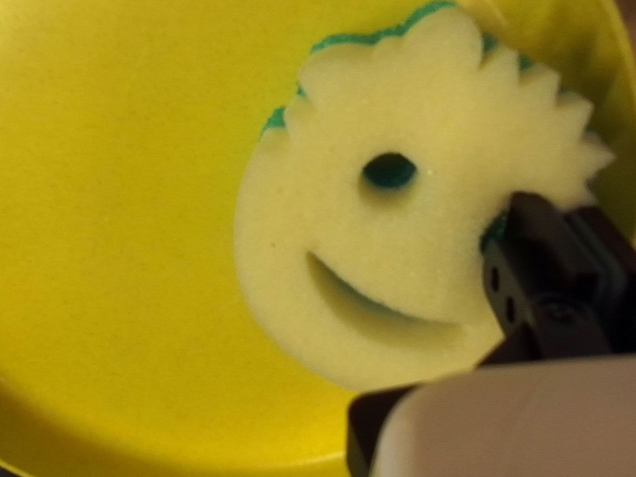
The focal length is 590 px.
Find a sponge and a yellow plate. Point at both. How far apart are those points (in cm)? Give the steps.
Sponge: at (369, 215), depth ≈ 15.1 cm
Yellow plate: at (58, 227), depth ≈ 19.7 cm
Offset in the image plane ≈ 9.9 cm
Depth offset = 19.7 − 15.1 = 4.6 cm
Distance = √(offset in the image plane² + depth offset²) = √(9.9² + 4.6²) = 10.9 cm
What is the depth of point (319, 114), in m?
0.143
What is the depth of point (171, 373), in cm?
23.0
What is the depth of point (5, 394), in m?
0.230
